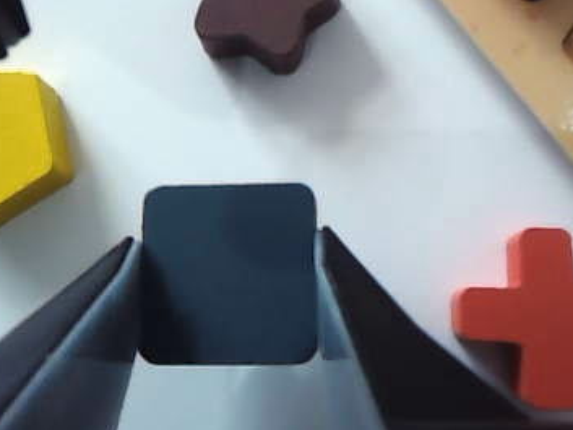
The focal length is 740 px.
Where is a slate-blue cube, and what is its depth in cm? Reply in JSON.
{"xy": [229, 273], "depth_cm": 11.3}
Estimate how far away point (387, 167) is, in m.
0.167
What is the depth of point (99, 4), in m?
0.181
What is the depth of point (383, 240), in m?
0.164
